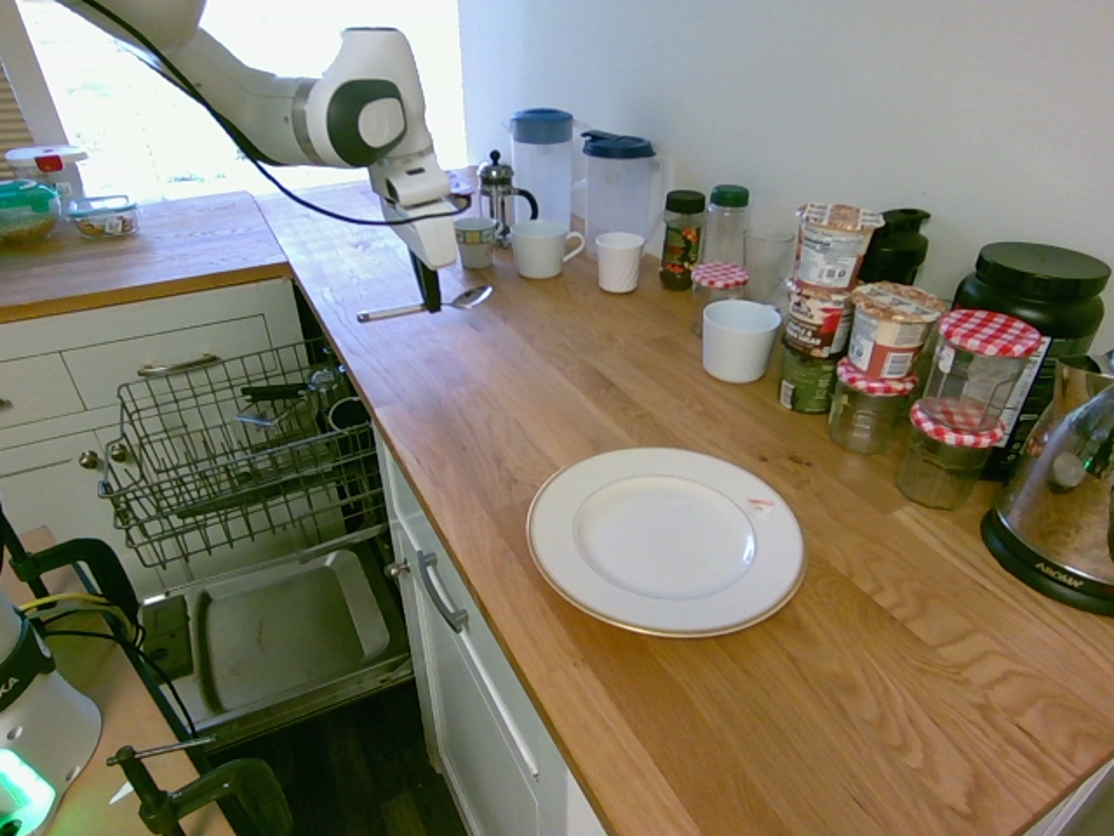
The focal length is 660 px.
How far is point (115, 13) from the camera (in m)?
0.48
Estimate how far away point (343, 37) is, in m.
0.70
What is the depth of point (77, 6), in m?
0.48
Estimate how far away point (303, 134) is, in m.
0.69
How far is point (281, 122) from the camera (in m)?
0.69
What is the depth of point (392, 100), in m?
0.71
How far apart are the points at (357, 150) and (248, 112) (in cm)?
12.5
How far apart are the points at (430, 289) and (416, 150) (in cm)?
19.0
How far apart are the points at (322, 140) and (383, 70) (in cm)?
11.0
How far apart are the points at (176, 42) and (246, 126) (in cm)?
18.3
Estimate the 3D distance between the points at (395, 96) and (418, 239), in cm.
15.2
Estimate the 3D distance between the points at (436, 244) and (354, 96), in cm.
18.1
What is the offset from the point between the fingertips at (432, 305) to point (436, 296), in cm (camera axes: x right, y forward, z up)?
0.8, -1.7, 0.9
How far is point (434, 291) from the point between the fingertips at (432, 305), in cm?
2.9
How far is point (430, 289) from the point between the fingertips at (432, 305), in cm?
3.3
